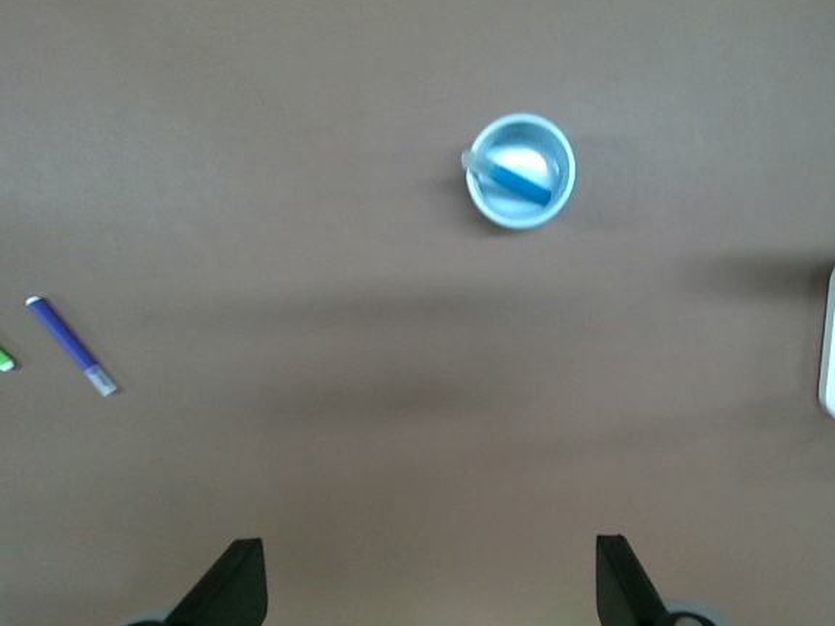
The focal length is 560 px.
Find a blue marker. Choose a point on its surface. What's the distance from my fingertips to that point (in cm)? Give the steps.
Where the fingertips would meet: at (431, 545), depth ≈ 16.4 cm
Blue marker: at (47, 315), depth ≈ 61.5 cm
Forward = object depth − fingertip depth = 61.5 − 16.4 = 45.1 cm
Right of the fingertips ≈ -45.4 cm
Down from the fingertips ≈ -8.7 cm
Distance = √(forward² + right² + down²) = √(45.1² + (-45.4)² + (-8.7)²) = 64.6 cm
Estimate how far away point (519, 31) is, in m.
0.528
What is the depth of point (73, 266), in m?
0.612
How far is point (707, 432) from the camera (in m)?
0.604
